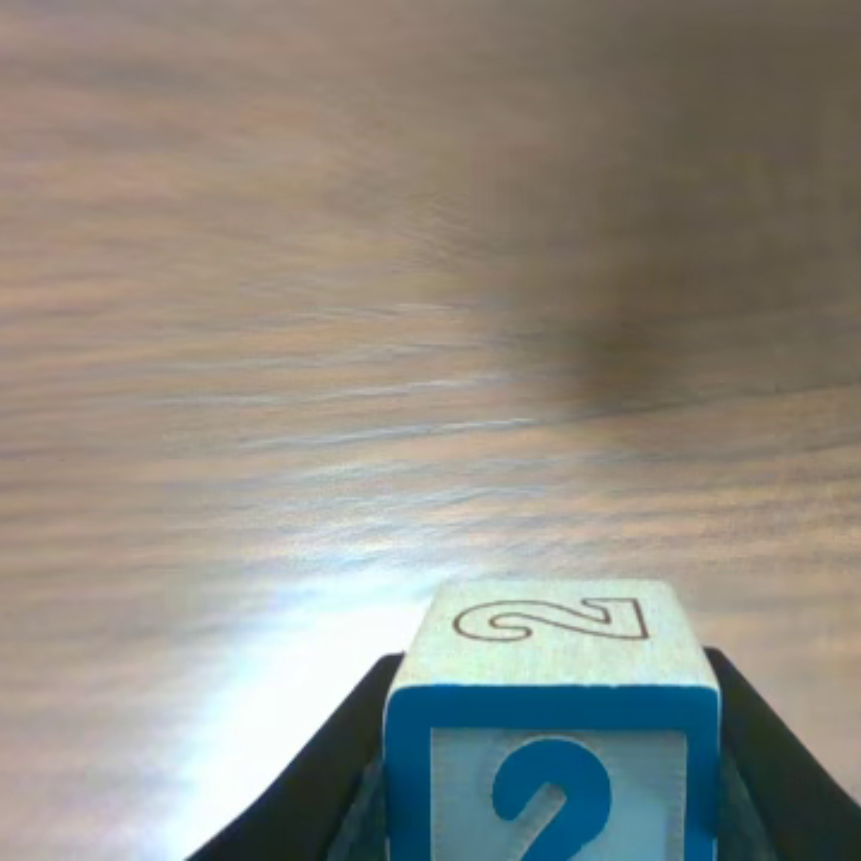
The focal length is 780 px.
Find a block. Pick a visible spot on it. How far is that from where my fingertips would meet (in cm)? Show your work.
Where the fingertips would meet: at (536, 712), depth ≈ 9.5 cm
Block: at (553, 701), depth ≈ 6.7 cm
Ahead = object depth - fingertip depth = 6.7 - 9.5 = -2.8 cm
Right of the fingertips ≈ 0.2 cm
Down from the fingertips ≈ -1.1 cm
Total distance = sqrt(ahead^2 + right^2 + down^2) = sqrt((-2.8)^2 + 0.2^2 + (-1.1)^2) = 3.0 cm
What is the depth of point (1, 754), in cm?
16.7
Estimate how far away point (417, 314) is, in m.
0.15
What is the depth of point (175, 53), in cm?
15.1
